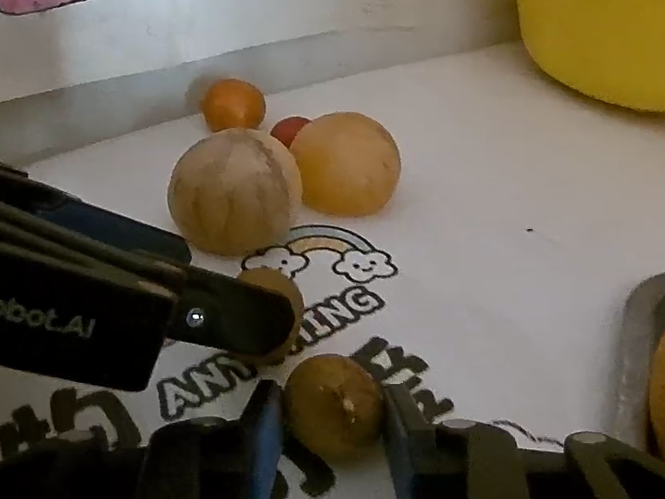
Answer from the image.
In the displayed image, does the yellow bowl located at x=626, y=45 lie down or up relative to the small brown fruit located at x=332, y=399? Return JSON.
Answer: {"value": "up"}
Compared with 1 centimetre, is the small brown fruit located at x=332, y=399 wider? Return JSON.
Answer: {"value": true}
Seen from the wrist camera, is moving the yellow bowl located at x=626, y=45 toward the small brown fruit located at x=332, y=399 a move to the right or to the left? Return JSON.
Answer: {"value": "left"}
